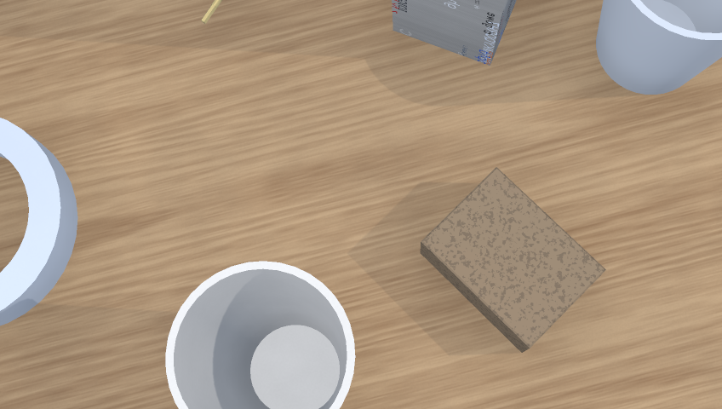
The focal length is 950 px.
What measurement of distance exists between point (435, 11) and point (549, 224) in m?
0.113

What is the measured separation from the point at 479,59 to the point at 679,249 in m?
0.136

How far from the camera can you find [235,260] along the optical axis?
1.541 ft

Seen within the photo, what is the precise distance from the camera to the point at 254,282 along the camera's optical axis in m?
0.372

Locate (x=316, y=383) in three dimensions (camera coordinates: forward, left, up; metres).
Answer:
(0.451, 0.021, -0.085)

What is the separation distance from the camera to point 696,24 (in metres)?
0.478

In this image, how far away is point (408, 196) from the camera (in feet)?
1.550

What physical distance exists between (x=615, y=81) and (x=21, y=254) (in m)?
0.303

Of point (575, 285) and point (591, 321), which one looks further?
point (591, 321)

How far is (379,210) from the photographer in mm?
472

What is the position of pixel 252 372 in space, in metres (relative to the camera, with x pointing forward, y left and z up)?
(0.453, 0.052, -0.080)

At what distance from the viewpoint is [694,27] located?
48.0cm

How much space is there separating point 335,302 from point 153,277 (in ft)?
0.499

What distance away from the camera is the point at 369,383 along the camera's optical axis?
453 millimetres

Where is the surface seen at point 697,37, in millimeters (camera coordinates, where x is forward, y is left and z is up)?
(380, -135, 67)

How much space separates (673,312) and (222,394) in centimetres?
21.6

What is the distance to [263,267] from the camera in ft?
1.162

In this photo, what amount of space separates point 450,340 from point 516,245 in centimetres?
5.9

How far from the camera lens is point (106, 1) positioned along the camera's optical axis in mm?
504
